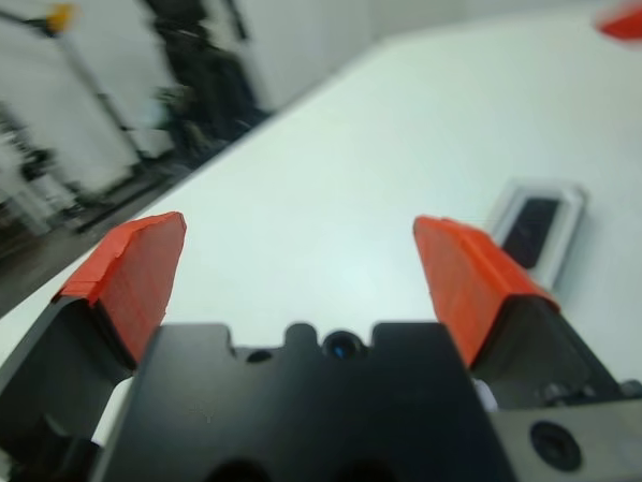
1. What's the range from the camera to the surface at (x=349, y=199)? A rough figure will do.
40 cm, roughly.
2. Say which is nearer to the lens: the surface at (x=321, y=151) or the surface at (x=15, y=97).
It looks like the surface at (x=321, y=151) is nearer.
3. Depth estimate for the surface at (x=411, y=287), please. A rough figure will do.
About 26 cm.
4. Camera-to-surface at (x=411, y=149) range? A rough figure will do.
It's about 45 cm away.
5. The surface at (x=414, y=305) closer than the surface at (x=389, y=114)? True or false?
True
6. Calculate the distance from the surface at (x=15, y=97) to the surface at (x=349, y=199). A rough figure will do.
Approximately 351 cm.
